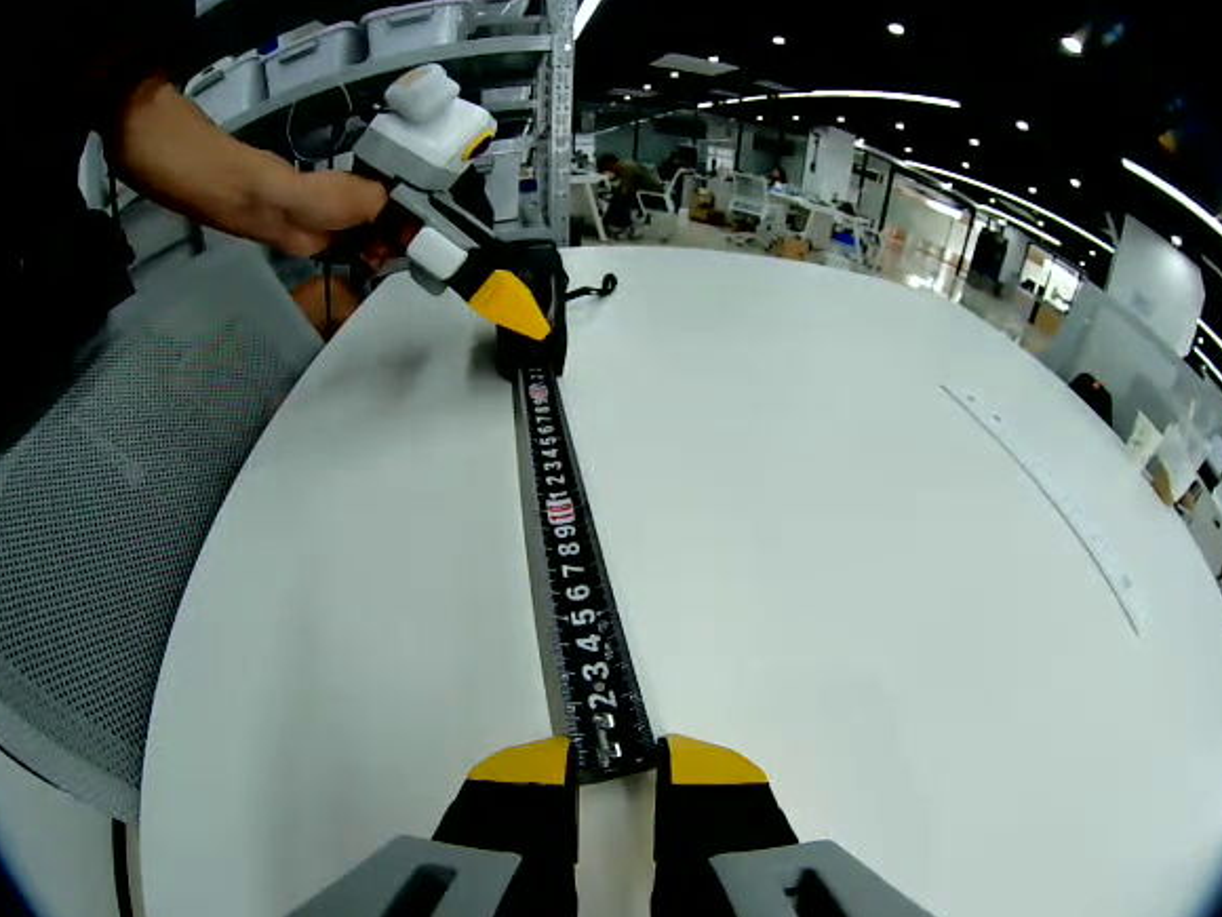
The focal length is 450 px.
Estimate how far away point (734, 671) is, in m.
0.14
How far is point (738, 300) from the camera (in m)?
0.42
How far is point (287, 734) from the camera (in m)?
0.11
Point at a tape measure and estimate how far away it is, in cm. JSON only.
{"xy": [586, 660], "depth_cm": 12.9}
